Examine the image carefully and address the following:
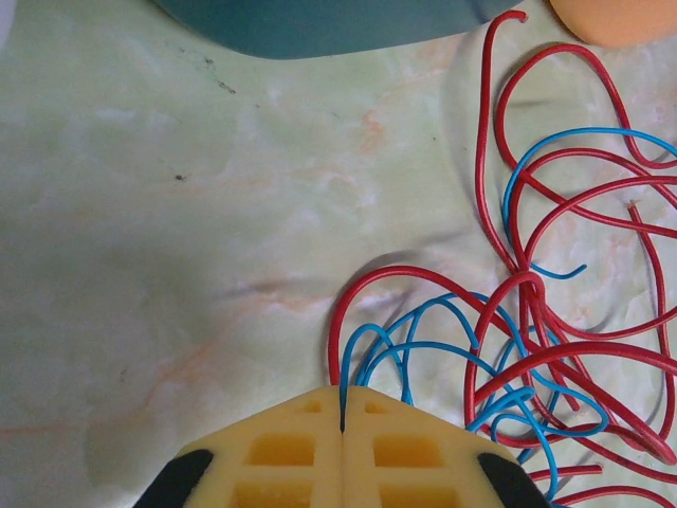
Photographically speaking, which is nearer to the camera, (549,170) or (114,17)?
(114,17)

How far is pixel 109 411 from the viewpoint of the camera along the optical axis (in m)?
0.101

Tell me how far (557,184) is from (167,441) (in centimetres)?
18.1

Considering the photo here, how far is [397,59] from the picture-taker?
148mm

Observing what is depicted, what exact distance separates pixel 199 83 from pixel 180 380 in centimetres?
8.2

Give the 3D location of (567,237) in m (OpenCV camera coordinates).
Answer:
(0.103, -0.007, 0.186)

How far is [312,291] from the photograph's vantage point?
0.128 meters

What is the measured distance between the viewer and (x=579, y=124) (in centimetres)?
19.5

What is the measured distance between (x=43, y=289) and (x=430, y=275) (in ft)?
0.359

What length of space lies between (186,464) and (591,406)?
0.185 meters

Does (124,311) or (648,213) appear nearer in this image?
(124,311)

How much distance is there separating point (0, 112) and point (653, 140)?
261mm

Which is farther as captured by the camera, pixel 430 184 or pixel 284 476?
pixel 430 184

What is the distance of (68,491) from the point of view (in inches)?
3.81

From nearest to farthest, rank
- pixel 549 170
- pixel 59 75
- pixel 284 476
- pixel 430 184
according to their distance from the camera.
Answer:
pixel 284 476 < pixel 59 75 < pixel 430 184 < pixel 549 170

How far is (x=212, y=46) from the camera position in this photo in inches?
4.64

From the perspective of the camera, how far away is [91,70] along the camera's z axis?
0.341ft

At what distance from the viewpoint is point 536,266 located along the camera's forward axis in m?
0.173

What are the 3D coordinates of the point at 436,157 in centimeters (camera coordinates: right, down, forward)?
(3.6, -3.6, 15.3)

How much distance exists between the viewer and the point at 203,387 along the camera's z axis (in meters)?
0.112

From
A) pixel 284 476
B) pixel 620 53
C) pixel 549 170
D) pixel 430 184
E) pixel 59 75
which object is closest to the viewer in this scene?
pixel 284 476

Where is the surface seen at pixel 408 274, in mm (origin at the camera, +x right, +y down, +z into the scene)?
(24, 7, 140)

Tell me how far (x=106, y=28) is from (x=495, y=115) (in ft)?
0.455
